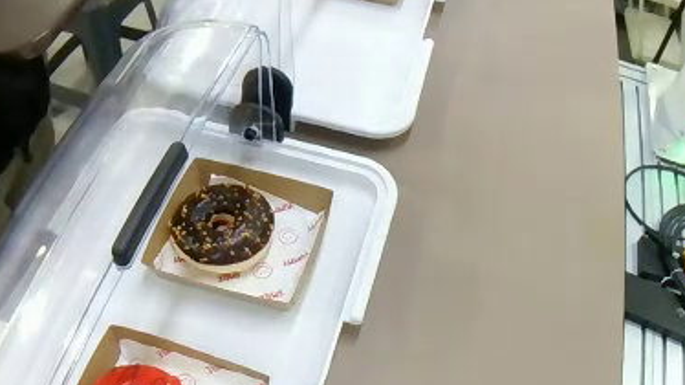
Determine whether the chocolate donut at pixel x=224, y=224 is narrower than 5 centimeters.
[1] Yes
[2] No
2
